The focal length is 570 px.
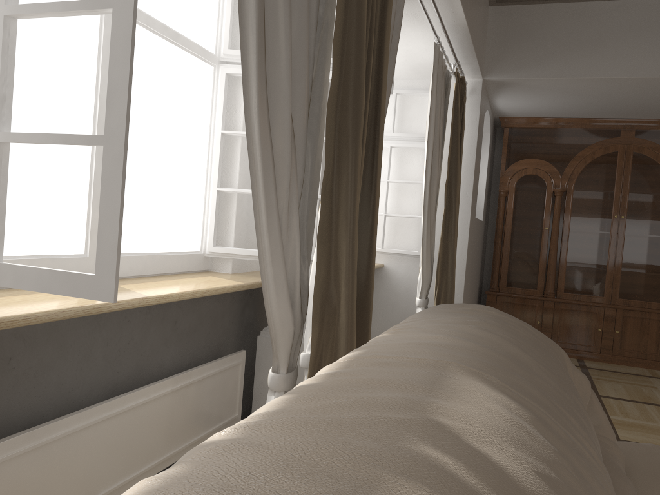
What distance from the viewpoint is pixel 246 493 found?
36cm

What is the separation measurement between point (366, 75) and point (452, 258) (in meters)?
2.20

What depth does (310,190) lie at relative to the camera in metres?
1.76

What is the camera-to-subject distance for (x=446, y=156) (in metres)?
4.51

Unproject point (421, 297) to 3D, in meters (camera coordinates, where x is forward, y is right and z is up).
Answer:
(3.99, 0.64, -0.35)

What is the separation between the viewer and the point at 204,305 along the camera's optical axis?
8.43 ft

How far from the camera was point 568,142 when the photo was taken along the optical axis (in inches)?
219

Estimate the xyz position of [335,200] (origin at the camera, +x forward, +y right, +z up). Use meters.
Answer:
(1.68, 0.02, 0.14)

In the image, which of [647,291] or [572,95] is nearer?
[572,95]

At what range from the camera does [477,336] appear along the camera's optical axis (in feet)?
3.31

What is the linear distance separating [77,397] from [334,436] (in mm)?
1668

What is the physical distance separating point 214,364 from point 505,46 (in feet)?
10.9

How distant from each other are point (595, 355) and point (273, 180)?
4922 mm

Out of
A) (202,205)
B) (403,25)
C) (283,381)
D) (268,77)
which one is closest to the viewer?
(268,77)

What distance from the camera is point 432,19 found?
328 centimetres

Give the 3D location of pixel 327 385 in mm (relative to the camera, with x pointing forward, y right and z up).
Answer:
(646, -3, -155)

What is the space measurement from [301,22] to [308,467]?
1.33 meters

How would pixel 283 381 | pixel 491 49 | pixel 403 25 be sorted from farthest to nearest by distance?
pixel 491 49
pixel 403 25
pixel 283 381

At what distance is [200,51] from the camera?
8.39 feet

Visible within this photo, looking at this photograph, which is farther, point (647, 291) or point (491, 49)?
point (647, 291)

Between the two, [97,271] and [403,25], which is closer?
[97,271]

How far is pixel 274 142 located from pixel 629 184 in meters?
4.90

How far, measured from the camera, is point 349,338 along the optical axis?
1.66m
